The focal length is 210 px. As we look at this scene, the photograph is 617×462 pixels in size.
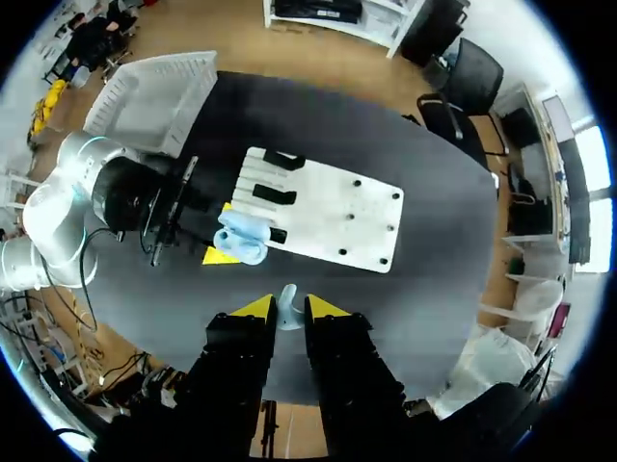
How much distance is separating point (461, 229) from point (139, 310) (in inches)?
29.02

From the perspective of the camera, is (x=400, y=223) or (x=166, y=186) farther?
(x=400, y=223)

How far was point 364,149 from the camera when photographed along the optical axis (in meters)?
0.36

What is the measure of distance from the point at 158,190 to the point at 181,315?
0.854ft

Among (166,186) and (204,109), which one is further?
(204,109)

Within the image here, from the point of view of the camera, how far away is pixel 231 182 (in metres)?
0.34

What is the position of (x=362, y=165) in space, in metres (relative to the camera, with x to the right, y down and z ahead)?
(0.119, -0.110, 0.353)

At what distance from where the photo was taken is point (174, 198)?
0.18 m

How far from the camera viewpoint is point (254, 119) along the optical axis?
13.71 inches

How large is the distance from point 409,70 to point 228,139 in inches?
75.06

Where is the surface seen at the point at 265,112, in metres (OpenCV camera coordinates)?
(-0.061, -0.218, 0.351)

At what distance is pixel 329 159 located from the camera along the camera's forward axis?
35.0cm

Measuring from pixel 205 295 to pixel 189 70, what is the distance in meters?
0.49

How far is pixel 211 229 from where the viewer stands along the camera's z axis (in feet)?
1.08

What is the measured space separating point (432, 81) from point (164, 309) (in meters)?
2.38

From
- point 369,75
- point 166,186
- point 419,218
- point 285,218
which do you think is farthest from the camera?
point 369,75

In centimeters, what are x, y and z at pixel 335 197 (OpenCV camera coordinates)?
(6.5, -4.5, 34.0)

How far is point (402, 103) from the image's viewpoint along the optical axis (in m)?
1.20

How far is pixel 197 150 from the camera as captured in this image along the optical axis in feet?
1.11

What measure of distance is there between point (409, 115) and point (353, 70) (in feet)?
1.78

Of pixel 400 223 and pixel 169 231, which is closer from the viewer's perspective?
pixel 169 231

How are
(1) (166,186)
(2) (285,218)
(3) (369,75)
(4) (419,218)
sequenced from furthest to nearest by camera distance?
(3) (369,75)
(4) (419,218)
(2) (285,218)
(1) (166,186)

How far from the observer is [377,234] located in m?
0.34
